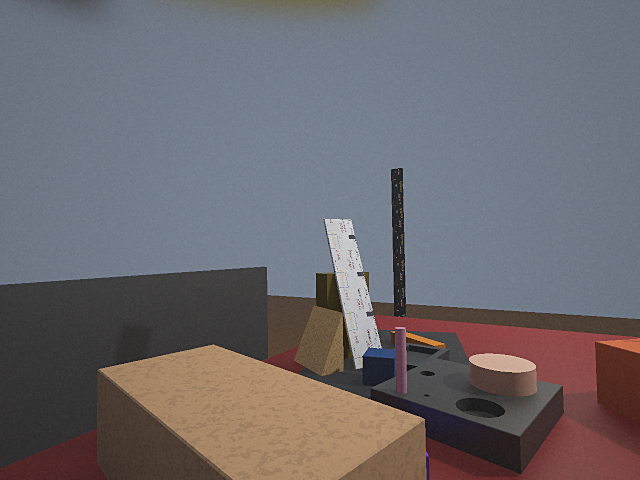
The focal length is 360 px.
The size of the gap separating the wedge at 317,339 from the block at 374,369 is 3.2 centimetres.
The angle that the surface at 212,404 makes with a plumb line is 90 deg.
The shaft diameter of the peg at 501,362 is 5.4 centimetres.
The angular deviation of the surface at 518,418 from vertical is 90 deg.
